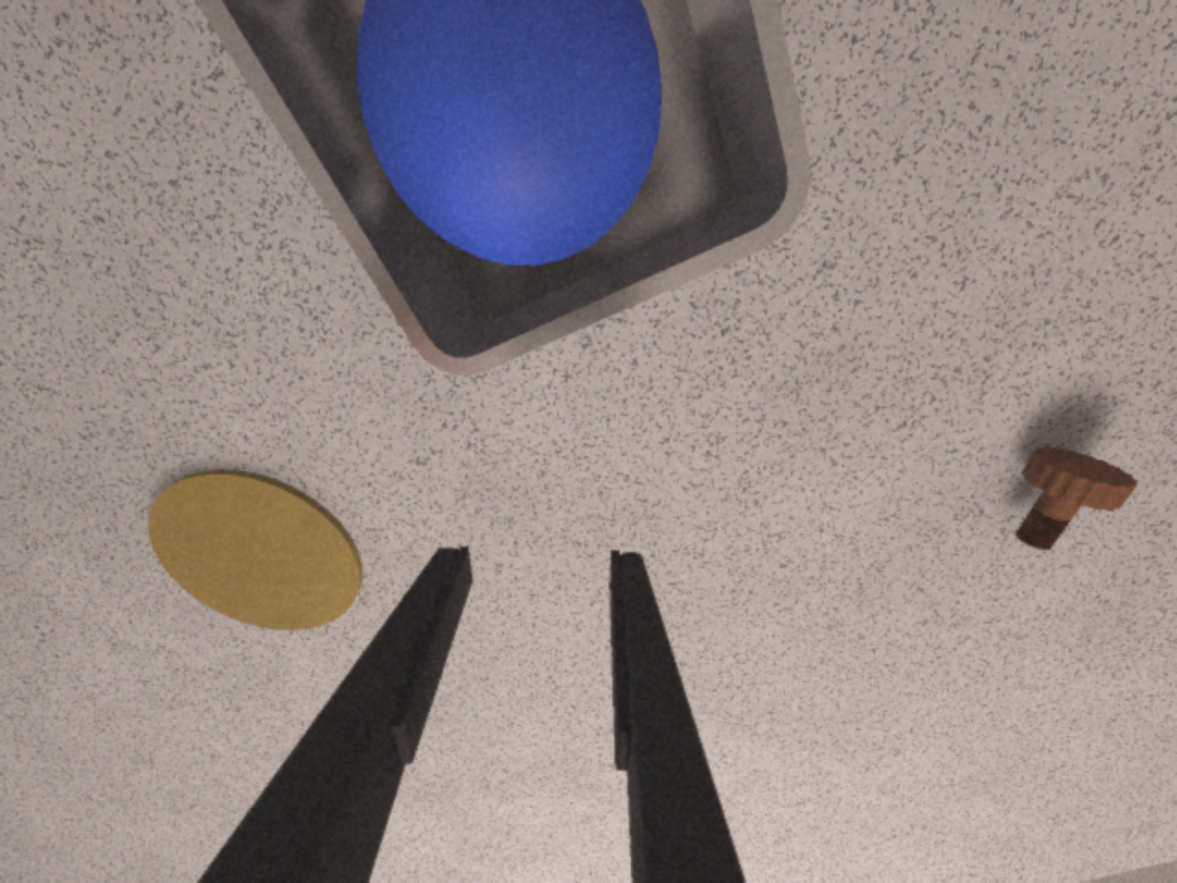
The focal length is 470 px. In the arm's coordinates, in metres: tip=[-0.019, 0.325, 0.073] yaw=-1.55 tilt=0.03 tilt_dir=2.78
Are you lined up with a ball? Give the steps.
Ball: at (512, 116)
Spot straight below the gripper: (569, 394)
Gap right in the picture: about -0.005 m
Gap up in the picture: about 0.081 m
Picture right, in the arm's axes = (cos(yaw), sin(yaw)) = (cos(-1.55), sin(-1.55)) = (0.021, -1.000)
Picture up, in the arm's axes = (-sin(yaw), cos(yaw)) = (1.000, 0.021)
Move = gap right * picture right + gap up * picture up = -0.005 * (0.021, -1.000) + 0.081 * (1.000, 0.021) = (0.081, 0.007) m
Goal = tip + move = (-0.019, 0.325) + (0.081, 0.007) = (0.062, 0.332) m
Length of the move = sqrt(0.081^2 + 0.007^2) = 0.081 m
Lined up (within 0.02 m)? 0.081 >= 0.02, so no
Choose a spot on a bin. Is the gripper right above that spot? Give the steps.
Bin: at (688, 183)
Spot straight below the gripper: (569, 394)
Gap right in the picture: about 0.037 m
Gap up in the picture: about 0.072 m
Picture right, in the arm's axes = (cos(yaw), sin(yaw)) = (cos(-1.55), sin(-1.55)) = (0.021, -1.000)
Picture up, in the arm's axes = (-sin(yaw), cos(yaw)) = (1.000, 0.021)
Move = gap right * picture right + gap up * picture up = 0.037 * (0.021, -1.000) + 0.072 * (1.000, 0.021) = (0.073, -0.035) m
Goal = tip + move = (-0.019, 0.325) + (0.073, -0.035) = (0.054, 0.290) m
Length of the move = sqrt(0.073^2 + (-0.035)^2) = 0.081 m
Lined up (within 0.02 m)? 0.081 >= 0.02, so no
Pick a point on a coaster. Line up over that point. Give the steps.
Coaster: at (256, 549)
Spot straight below the gripper: (569, 394)
Gap right in the picture: about -0.145 m
Gap up in the picture: about -0.081 m
Picture right, in the arm's axes = (cos(yaw), sin(yaw)) = (cos(-1.55), sin(-1.55)) = (0.021, -1.000)
Picture up, in the arm's axes = (-sin(yaw), cos(yaw)) = (1.000, 0.021)
Move = gap right * picture right + gap up * picture up = -0.145 * (0.021, -1.000) + (-0.081) * (1.000, 0.021) = (-0.084, 0.143) m
Goal = tip + move = (-0.019, 0.325) + (-0.084, 0.143) = (-0.103, 0.468) m
Length of the move = sqrt((-0.084)^2 + 0.143^2) = 0.166 m
Lined up to begin with (within 0.02 m)? 0.166 >= 0.02, so no
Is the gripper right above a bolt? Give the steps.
Bolt: at (1067, 492)
Spot straight below the gripper: (569, 394)
Gap right in the picture: about 0.181 m
Gap up in the picture: about -0.022 m
Picture right, in the arm's axes = (cos(yaw), sin(yaw)) = (cos(-1.55), sin(-1.55)) = (0.021, -1.000)
Picture up, in the arm's axes = (-sin(yaw), cos(yaw)) = (1.000, 0.021)
Move = gap right * picture right + gap up * picture up = 0.181 * (0.021, -1.000) + (-0.022) * (1.000, 0.021) = (-0.018, -0.181) m
Goal = tip + move = (-0.019, 0.325) + (-0.018, -0.181) = (-0.037, 0.144) m
Length of the move = sqrt((-0.018)^2 + (-0.181)^2) = 0.182 m
Lined up (within 0.02 m)? 0.182 >= 0.02, so no
